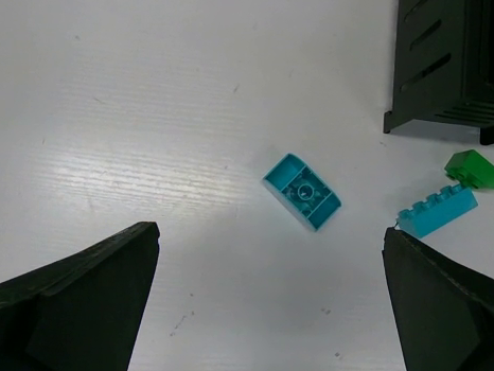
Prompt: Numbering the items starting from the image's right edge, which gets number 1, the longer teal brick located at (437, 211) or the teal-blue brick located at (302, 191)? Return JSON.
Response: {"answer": "the longer teal brick"}

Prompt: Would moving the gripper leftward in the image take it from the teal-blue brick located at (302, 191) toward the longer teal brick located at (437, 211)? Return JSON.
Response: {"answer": "no"}

